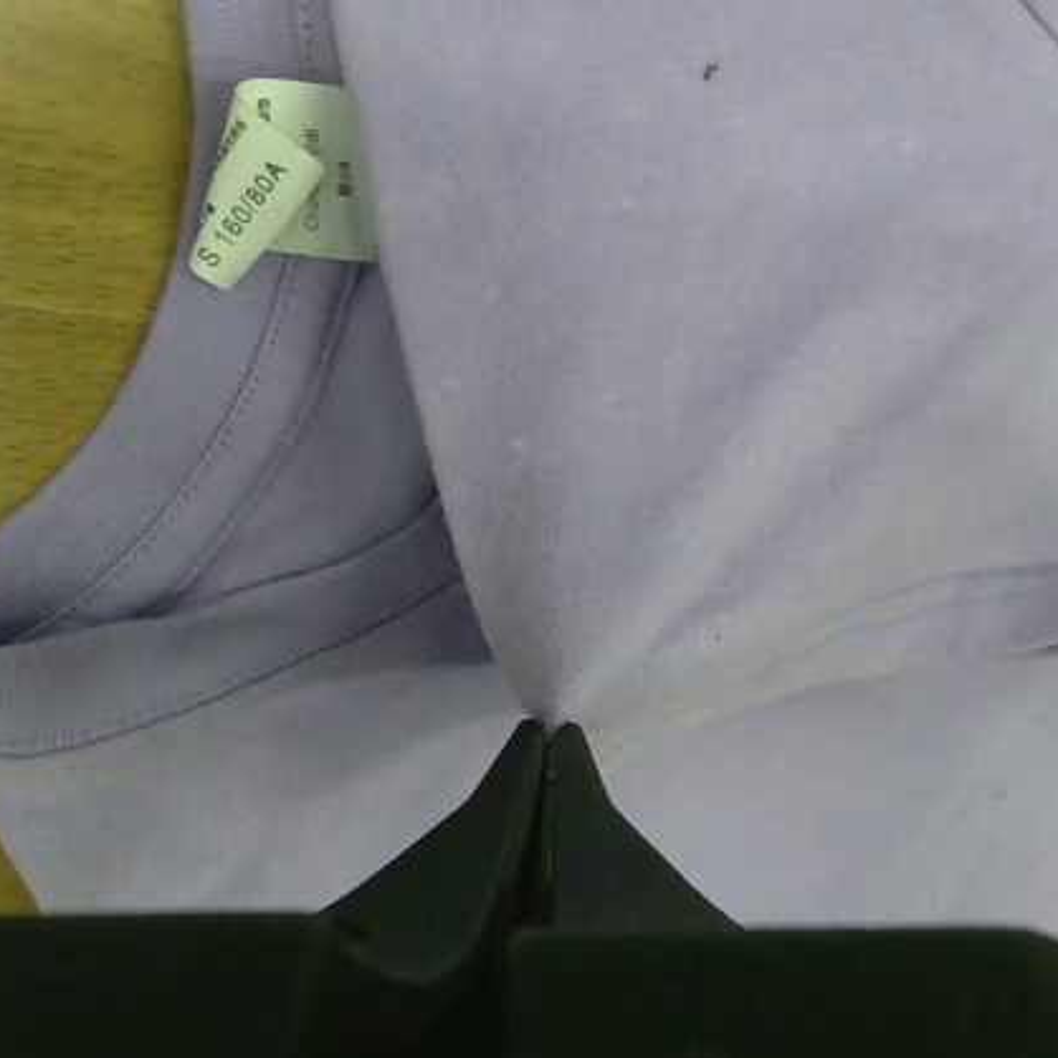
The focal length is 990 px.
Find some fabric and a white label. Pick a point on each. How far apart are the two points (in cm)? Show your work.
Fabric: pixel (788, 391), depth ≈ 20.2 cm
White label: pixel (287, 191), depth ≈ 14.9 cm
Difference in the image plane ≈ 8.8 cm
Depth difference = 20.2 − 14.9 = 5.3 cm
Straight-line distance = √(difference in the image plane² + depth difference²) = √(8.8² + 5.3²) = 10.3 cm
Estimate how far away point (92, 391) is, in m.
0.152
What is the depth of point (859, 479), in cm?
22.0
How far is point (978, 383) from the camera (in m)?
0.227
